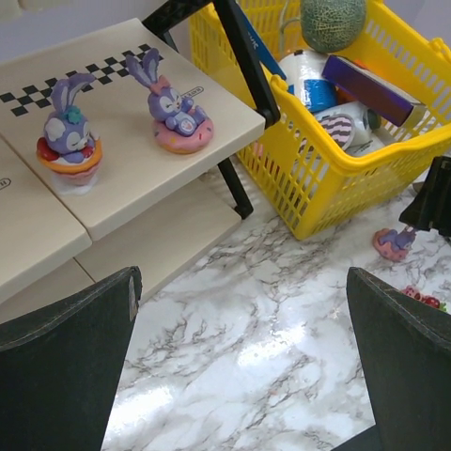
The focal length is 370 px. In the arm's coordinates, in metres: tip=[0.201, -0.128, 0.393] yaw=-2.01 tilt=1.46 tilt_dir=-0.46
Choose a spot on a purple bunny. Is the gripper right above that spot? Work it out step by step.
Purple bunny: pixel (66, 132)
Where the gripper would land: (200, 410)
Gap right in the picture ≈ -0.126 m
Gap up in the picture ≈ 0.148 m
Picture right, in the arm's axes = (cos(yaw), sin(yaw)) = (cos(-2.01), sin(-2.01)) = (-0.425, -0.905)
Picture up, in the arm's axes = (-sin(yaw), cos(yaw)) = (0.905, -0.425)
Move = gap right · picture right + gap up · picture up = -0.126 · (-0.425, -0.905) + 0.148 · (0.905, -0.425) = (0.187, 0.051) m
Goal = tip + move = (0.201, -0.128) + (0.187, 0.051) = (0.388, -0.077) m
Length of the move = √(0.187² + 0.051²) = 0.194 m
Lined up (within 0.02 m)? 0.194 ≥ 0.02, so no
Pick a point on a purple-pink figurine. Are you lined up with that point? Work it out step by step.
Purple-pink figurine: pixel (183, 129)
Where the gripper would land: (200, 410)
Gap right in the picture ≈ -0.045 m
Gap up in the picture ≈ 0.210 m
Picture right, in the arm's axes = (cos(yaw), sin(yaw)) = (cos(-2.01), sin(-2.01)) = (-0.425, -0.905)
Picture up, in the arm's axes = (-sin(yaw), cos(yaw)) = (0.905, -0.425)
Move = gap right · picture right + gap up · picture up = -0.045 · (-0.425, -0.905) + 0.210 · (0.905, -0.425) = (0.209, -0.049) m
Goal = tip + move = (0.201, -0.128) + (0.209, -0.049) = (0.410, -0.177) m
Length of the move = √(0.209² + (-0.049)²) = 0.215 m
Lined up (within 0.02 m)? 0.215 ≥ 0.02, so no
